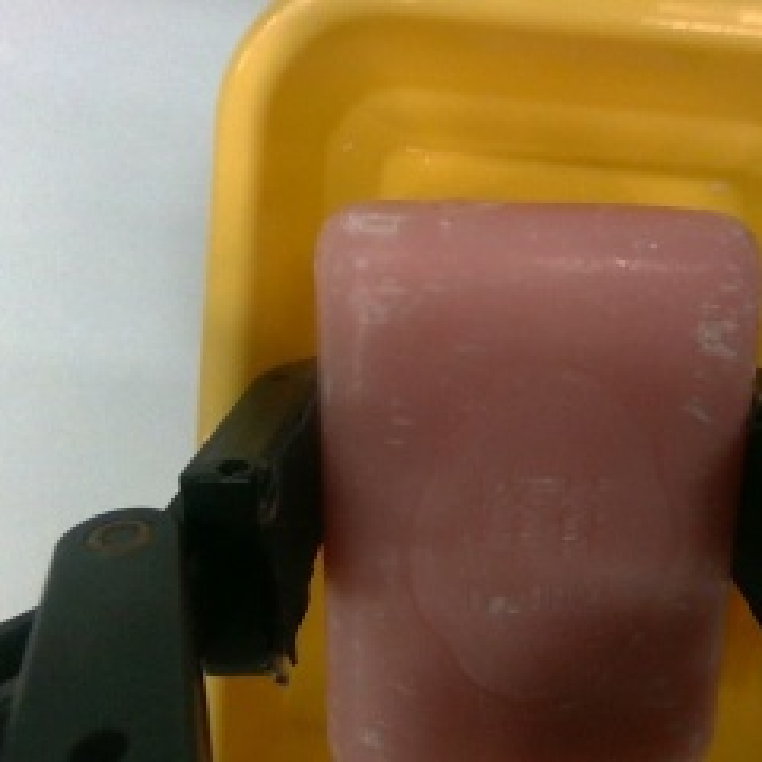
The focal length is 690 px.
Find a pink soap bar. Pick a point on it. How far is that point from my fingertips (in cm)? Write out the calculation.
Where the fingertips would meet: at (501, 420), depth ≈ 11.2 cm
Pink soap bar: at (538, 328), depth ≈ 6.7 cm
Forward = object depth - fingertip depth = 6.7 - 11.2 = -4.5 cm
Right of the fingertips ≈ 0.0 cm
Down from the fingertips ≈ -1.2 cm
Total distance = √(forward² + right² + down²) = √((-4.5)² + 0.0² + (-1.2)²) = 4.7 cm
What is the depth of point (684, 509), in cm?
7.2
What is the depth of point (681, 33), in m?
0.08
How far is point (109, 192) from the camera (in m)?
0.12
